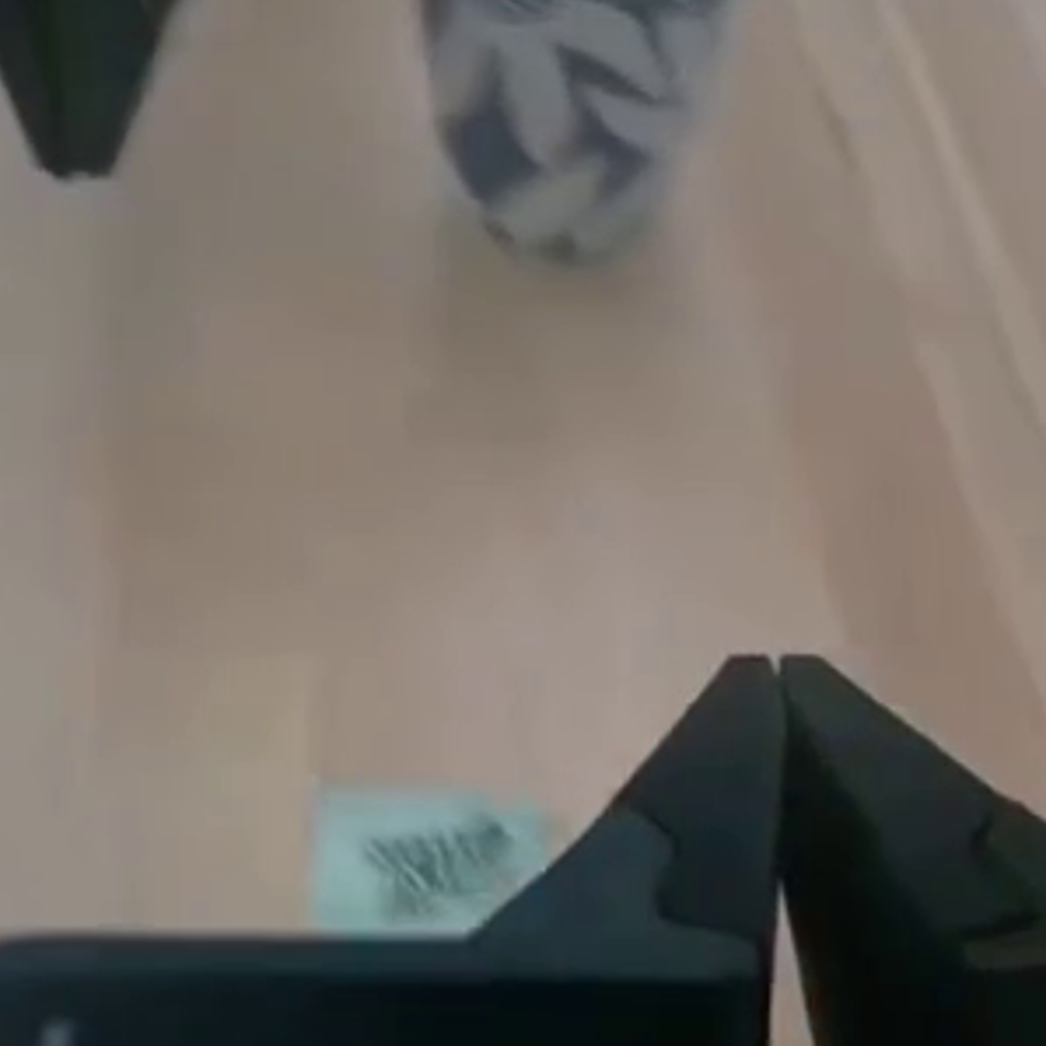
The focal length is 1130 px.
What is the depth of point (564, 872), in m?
0.067
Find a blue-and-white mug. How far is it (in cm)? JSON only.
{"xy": [575, 5], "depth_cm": 25.7}
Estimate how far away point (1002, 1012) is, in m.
0.054
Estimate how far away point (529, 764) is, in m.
0.278
